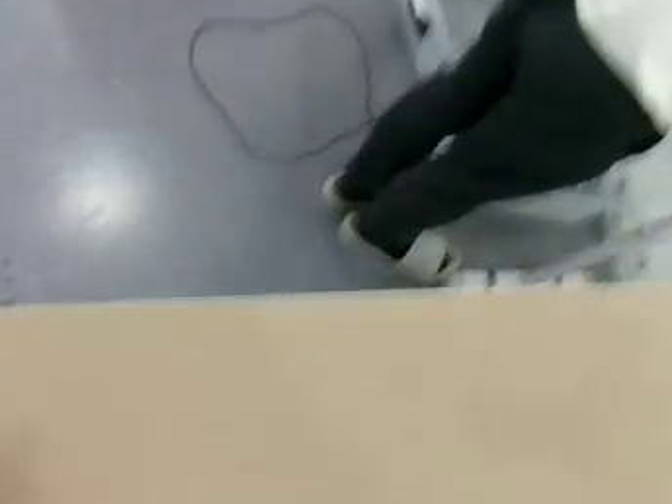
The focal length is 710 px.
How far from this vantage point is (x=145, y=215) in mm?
1523

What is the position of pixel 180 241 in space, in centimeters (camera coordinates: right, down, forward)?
(-34.1, -2.7, 153.8)

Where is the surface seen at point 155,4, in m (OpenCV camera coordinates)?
(-0.456, -0.646, 1.722)

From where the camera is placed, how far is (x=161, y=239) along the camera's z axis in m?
1.521

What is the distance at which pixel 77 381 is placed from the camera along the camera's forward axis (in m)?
0.461

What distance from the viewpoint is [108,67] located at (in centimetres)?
160.8

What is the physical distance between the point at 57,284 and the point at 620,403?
1.141m

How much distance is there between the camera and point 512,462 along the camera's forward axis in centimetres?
57.7

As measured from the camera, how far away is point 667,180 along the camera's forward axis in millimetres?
1970

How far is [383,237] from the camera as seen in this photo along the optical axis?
1.571 metres

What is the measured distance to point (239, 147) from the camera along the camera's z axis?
1.675 metres

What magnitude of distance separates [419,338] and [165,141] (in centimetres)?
116.8

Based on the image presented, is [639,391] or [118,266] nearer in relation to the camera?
[639,391]

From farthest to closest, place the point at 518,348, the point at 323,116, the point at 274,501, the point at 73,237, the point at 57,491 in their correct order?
the point at 323,116 > the point at 73,237 > the point at 518,348 > the point at 274,501 > the point at 57,491

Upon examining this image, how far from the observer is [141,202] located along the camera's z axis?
153.1 cm

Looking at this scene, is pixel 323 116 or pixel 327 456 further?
pixel 323 116

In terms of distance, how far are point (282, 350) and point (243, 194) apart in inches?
44.96

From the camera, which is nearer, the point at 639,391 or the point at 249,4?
the point at 639,391

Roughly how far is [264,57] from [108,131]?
0.471m

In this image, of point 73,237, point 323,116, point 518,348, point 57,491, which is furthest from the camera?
point 323,116

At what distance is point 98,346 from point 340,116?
4.688ft

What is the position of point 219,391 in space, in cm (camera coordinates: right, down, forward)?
(-8.4, 10.0, 50.0)

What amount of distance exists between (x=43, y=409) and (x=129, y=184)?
3.767 feet
